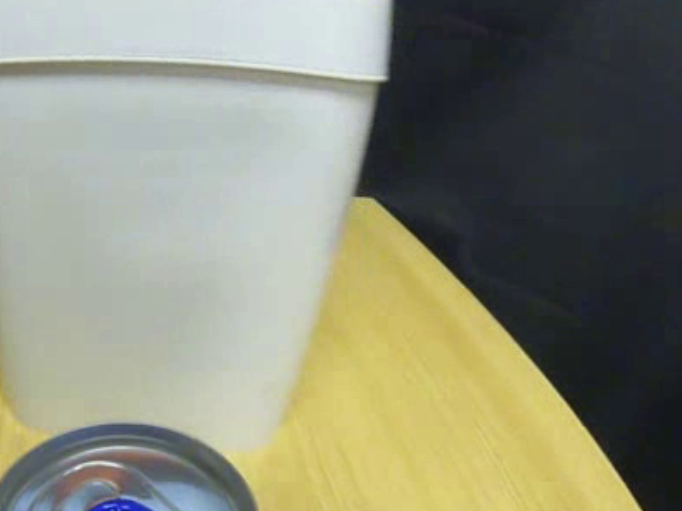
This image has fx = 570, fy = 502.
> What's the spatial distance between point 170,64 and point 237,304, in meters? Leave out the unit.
0.123
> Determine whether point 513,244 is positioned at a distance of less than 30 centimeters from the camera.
no
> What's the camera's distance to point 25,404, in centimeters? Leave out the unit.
26.3
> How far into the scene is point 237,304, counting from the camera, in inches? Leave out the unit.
9.8
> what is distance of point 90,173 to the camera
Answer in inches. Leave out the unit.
7.9
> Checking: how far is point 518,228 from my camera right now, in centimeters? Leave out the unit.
72.4
